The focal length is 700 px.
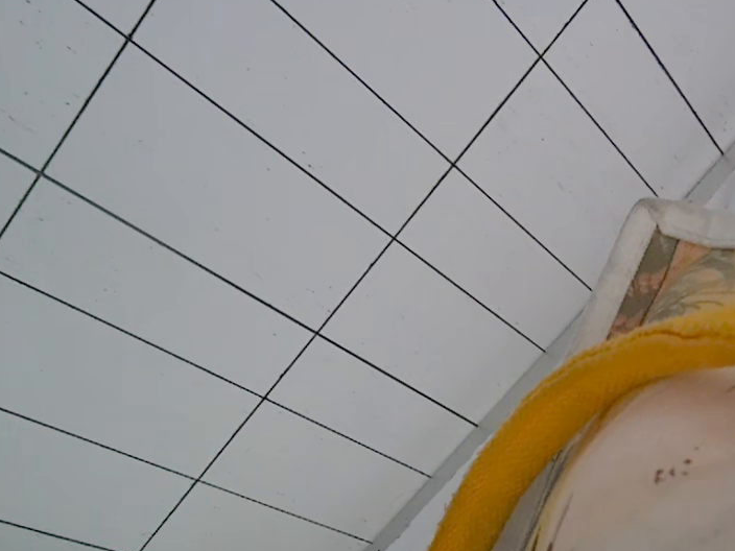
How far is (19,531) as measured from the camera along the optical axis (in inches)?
19.98

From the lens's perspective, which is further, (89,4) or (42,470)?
(42,470)

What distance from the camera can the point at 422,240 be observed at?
1.530 feet

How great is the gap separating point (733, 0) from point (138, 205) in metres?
0.365

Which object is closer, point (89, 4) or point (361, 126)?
point (89, 4)

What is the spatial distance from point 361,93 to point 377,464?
10.11 inches

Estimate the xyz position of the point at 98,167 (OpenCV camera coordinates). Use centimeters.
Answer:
(-12.7, -4.6, 41.6)

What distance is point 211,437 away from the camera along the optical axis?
50.1 cm

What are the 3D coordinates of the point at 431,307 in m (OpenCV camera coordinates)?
(0.047, 0.021, 0.488)

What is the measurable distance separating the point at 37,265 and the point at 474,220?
240 mm

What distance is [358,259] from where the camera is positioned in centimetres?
46.3

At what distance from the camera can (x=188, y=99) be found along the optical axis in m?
0.408

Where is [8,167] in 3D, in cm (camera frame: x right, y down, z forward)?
(-16.3, -4.3, 40.9)

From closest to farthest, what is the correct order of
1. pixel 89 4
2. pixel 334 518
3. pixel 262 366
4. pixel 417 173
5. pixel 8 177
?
pixel 89 4 → pixel 8 177 → pixel 417 173 → pixel 262 366 → pixel 334 518

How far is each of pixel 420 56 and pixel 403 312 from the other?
0.151m

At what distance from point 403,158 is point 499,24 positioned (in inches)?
3.49

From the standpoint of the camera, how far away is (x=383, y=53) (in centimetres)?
41.4

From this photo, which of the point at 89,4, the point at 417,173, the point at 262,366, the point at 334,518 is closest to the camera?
the point at 89,4

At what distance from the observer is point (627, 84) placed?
440 mm

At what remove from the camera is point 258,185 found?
0.434 meters

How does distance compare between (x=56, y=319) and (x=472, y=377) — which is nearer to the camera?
(x=56, y=319)

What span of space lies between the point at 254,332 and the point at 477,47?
210mm

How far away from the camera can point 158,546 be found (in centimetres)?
53.4
